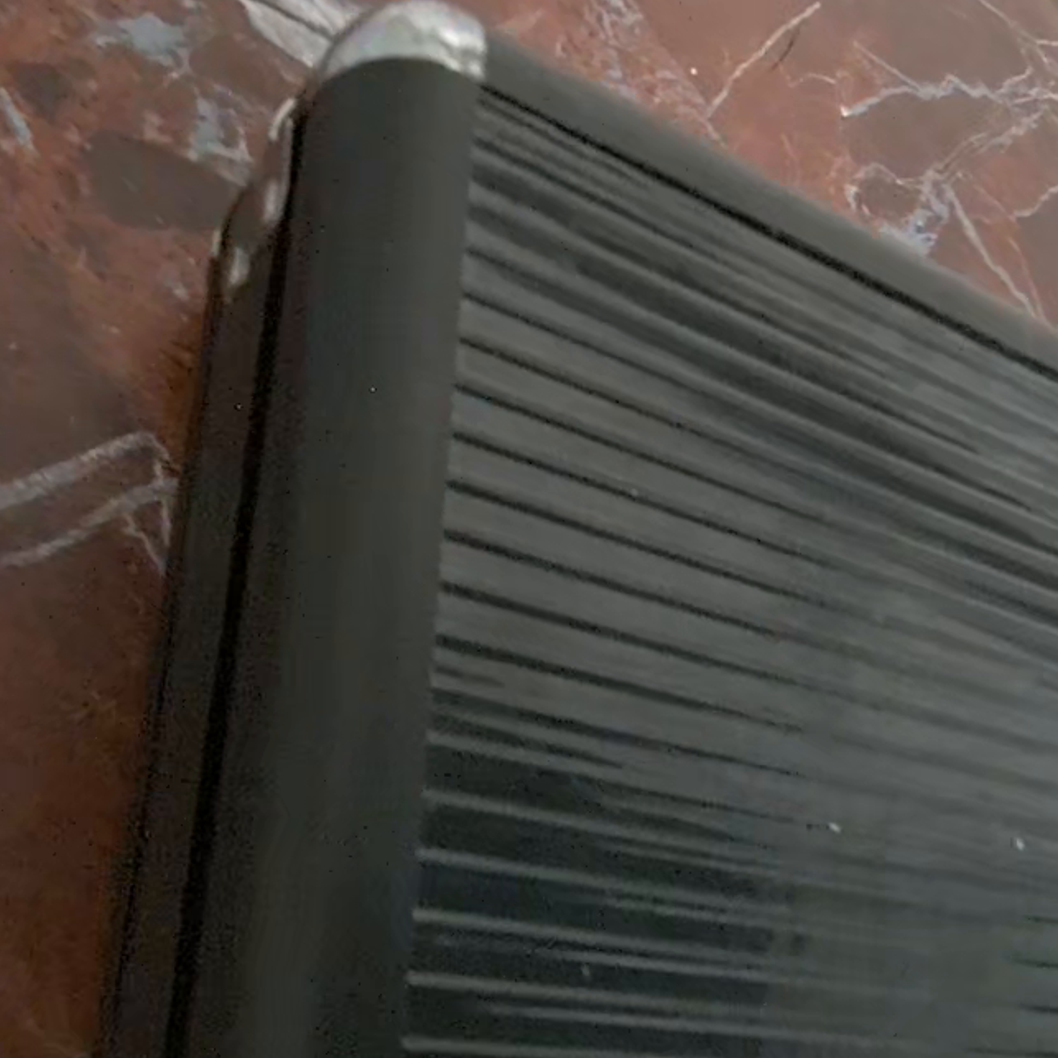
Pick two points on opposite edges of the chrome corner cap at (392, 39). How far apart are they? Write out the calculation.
Physical size ≈ 1.7 cm
Edges: (333, 41), (485, 36)
Apparent size = sqrt((485 - 333)^2 + (41 - 36)^2) = 152 px
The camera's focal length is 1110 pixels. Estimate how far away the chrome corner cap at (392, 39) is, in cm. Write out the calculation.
Distance from the camera = focal length * physical size / apparent size = 1110 * 1.7 / 152 = 12.4 cm
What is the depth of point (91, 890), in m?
0.146
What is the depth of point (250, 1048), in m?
0.089
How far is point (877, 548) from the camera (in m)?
0.143
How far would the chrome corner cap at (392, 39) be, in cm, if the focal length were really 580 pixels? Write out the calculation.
Distance from the camera = focal length * physical size / apparent size = 580 * 1.7 / 152 = 6.5 cm
